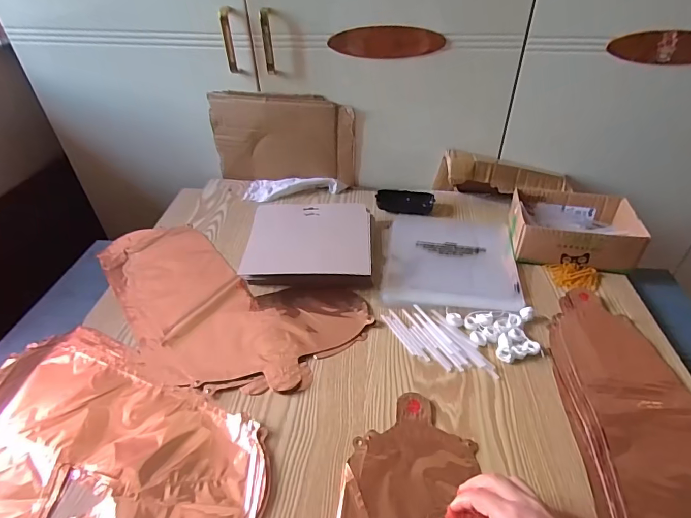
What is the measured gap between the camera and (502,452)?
432mm

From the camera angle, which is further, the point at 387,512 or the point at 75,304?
the point at 75,304

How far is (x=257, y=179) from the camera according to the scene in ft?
2.919

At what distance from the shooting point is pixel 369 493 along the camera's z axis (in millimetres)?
399

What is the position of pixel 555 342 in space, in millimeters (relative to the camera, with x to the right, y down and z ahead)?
(278, 111, 534)

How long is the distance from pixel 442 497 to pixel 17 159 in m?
1.338

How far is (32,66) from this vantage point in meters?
0.846

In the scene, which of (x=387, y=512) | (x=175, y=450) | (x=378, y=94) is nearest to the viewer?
(x=387, y=512)

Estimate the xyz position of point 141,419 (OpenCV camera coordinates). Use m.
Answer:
(-0.229, 0.181, 0.469)

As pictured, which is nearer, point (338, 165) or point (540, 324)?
point (540, 324)

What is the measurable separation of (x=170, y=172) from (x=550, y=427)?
1.123 m

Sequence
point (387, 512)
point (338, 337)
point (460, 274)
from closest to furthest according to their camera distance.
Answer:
point (387, 512) → point (338, 337) → point (460, 274)

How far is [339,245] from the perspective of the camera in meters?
0.673

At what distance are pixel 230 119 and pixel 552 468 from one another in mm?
770

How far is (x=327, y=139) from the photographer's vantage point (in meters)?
0.807

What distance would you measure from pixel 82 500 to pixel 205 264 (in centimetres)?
36.0

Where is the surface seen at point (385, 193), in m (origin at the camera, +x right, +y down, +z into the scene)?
(0.078, -0.128, 0.790)

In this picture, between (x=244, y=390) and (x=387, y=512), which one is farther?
(x=244, y=390)

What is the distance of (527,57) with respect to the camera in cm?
70.2

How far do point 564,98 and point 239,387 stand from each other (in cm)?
78.3

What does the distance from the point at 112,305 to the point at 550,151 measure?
86.6 centimetres

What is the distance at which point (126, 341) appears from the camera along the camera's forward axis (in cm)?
56.3

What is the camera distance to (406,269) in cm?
65.1
